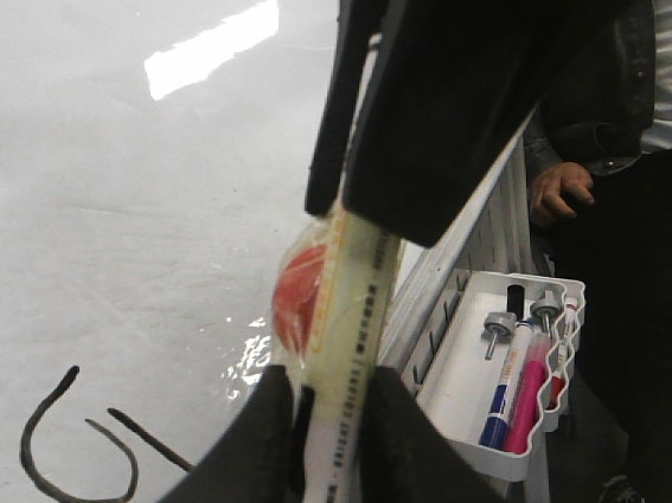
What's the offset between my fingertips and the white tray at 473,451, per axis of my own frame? Right: 10.1 centimetres; down: 20.3 centimetres; forward: 22.9 centimetres
